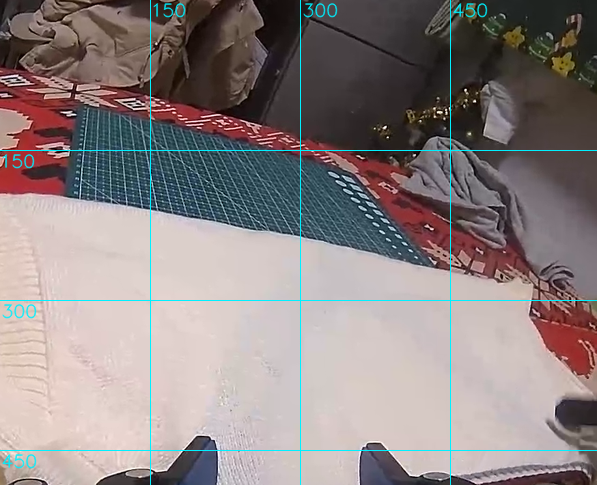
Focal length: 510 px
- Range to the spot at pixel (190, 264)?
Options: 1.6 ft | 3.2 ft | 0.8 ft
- 0.8 ft
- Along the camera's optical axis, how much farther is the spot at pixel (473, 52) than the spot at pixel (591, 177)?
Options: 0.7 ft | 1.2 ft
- 1.2 ft
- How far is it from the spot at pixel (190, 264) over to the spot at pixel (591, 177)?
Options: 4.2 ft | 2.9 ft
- 4.2 ft
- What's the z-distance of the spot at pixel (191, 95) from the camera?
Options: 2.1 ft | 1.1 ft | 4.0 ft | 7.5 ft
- 4.0 ft
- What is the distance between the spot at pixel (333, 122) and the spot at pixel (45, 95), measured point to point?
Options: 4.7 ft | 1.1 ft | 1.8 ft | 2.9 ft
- 4.7 ft
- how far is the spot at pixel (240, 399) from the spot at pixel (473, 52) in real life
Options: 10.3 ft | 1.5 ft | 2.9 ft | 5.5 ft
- 5.5 ft
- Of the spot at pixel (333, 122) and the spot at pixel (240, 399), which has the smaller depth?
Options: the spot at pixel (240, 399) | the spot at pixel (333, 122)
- the spot at pixel (240, 399)
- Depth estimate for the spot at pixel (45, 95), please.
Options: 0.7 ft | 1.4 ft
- 1.4 ft
